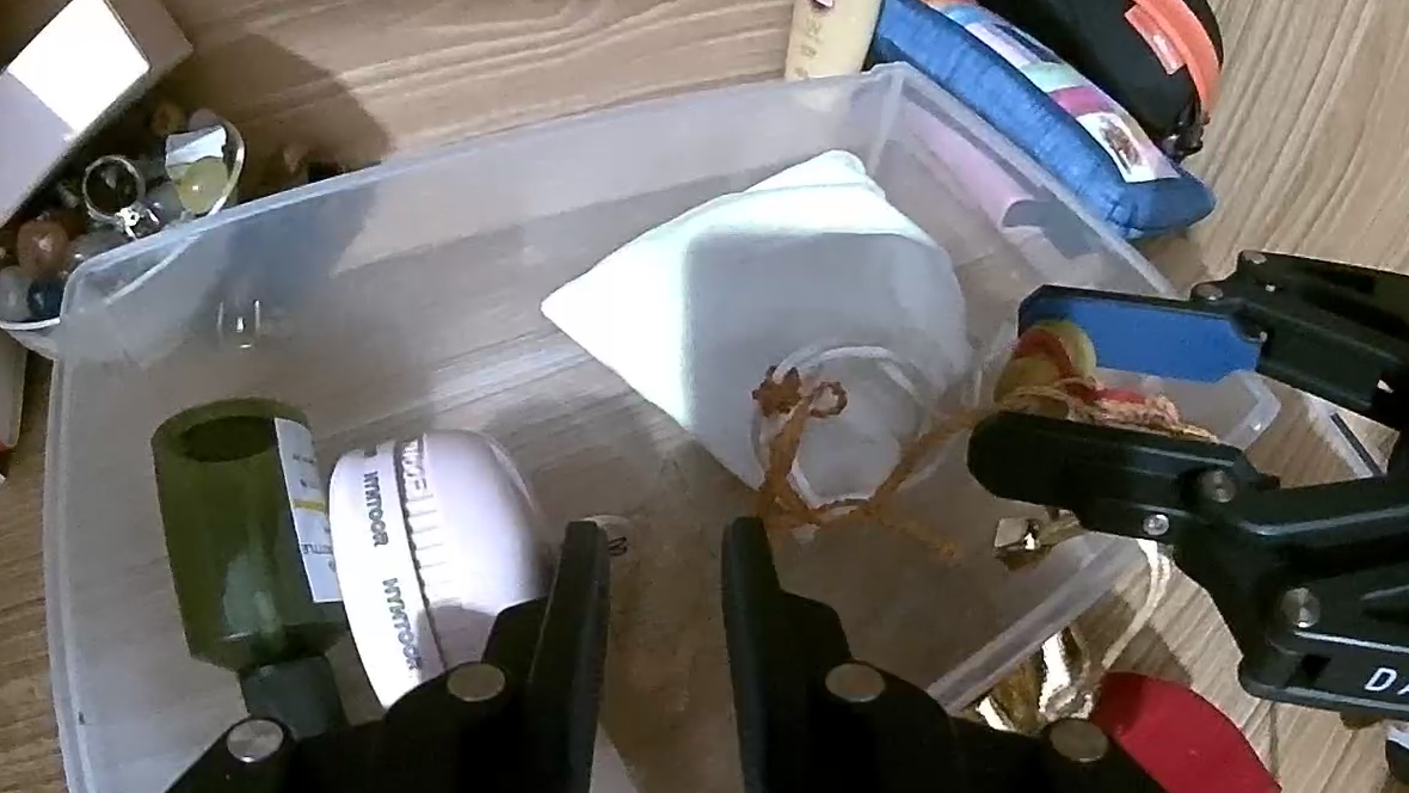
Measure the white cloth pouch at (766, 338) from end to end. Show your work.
True size ≈ 8.4 cm
Edges: (681, 426), (894, 207)
Size in pixels = √((894 − 681)² + (426 − 207)²) = 305 px
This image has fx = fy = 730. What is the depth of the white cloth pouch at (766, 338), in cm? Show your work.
Distance = focal length × true size ÷ size in pixels = 730 × 8.4 ÷ 305 = 20.1 cm
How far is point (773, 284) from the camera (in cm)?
18.1
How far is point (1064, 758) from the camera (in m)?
0.060
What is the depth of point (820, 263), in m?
0.181
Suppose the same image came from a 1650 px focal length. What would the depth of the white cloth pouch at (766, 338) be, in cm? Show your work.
Distance = focal length × true size ÷ size in pixels = 1650 × 8.4 ÷ 305 = 45.4 cm
